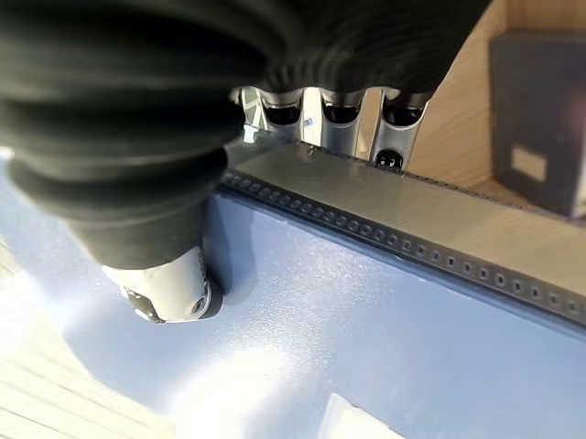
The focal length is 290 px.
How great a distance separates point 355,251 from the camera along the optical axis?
0.078 metres

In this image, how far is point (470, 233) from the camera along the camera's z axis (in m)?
0.081

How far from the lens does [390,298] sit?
0.265 ft

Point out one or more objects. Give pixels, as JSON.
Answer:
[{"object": "dark box", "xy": [539, 119]}, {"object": "blue cover", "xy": [367, 338]}]

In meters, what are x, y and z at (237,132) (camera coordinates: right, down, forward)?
(-0.010, -0.024, 0.069)

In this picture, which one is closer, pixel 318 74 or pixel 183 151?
pixel 183 151

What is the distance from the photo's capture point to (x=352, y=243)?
0.079 metres

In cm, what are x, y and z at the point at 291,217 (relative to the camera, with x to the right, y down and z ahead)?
(0.4, -0.5, 8.0)

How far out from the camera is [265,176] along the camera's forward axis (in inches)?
3.56

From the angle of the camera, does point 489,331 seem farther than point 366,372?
No

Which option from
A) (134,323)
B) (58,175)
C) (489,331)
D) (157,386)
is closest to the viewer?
(58,175)

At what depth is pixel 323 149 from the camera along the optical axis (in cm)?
10.8

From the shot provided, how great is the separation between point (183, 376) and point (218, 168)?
0.403 ft

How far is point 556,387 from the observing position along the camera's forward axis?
0.077 metres

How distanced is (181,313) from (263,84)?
71 millimetres

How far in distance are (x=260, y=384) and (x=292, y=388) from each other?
0.015 m

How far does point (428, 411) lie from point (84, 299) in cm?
15.8

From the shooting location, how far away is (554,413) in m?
0.082
